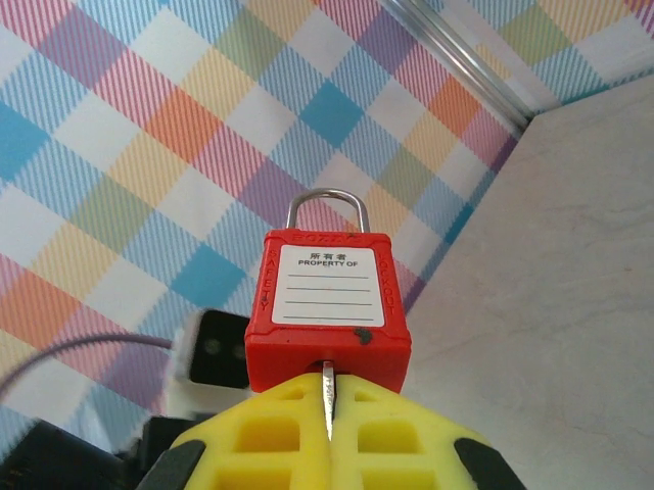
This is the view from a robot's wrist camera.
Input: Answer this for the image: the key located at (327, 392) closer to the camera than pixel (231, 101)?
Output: yes
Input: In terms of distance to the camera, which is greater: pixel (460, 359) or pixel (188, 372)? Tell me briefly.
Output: Pixel (460, 359), I'd say.
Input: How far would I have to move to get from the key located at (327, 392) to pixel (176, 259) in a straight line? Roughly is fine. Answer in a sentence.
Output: It comes to 592mm.
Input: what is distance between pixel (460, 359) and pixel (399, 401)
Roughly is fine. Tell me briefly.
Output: Best guess: 467mm.
